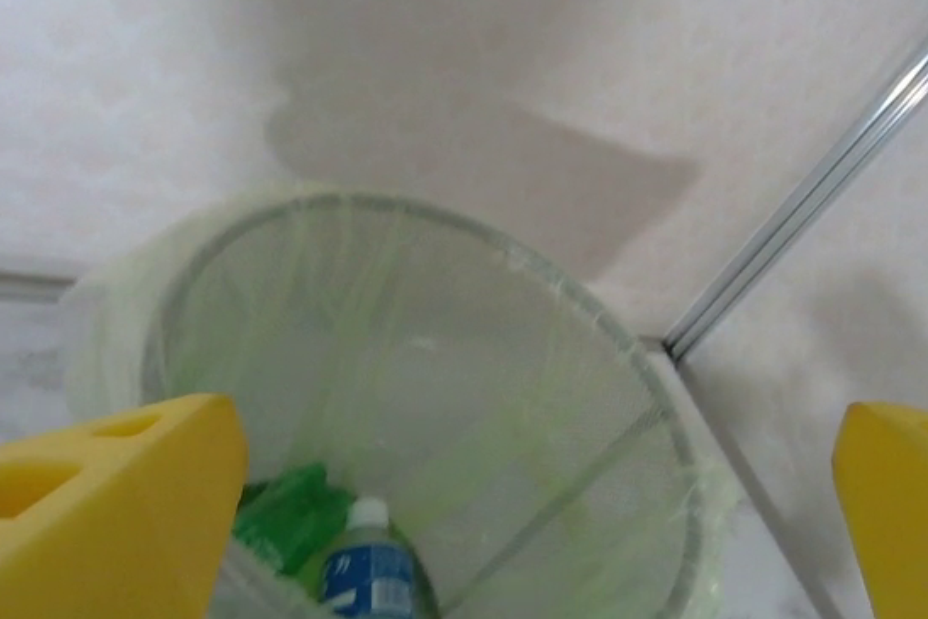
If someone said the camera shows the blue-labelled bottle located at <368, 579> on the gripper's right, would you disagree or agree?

disagree

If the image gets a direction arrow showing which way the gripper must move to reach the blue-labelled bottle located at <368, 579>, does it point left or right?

left

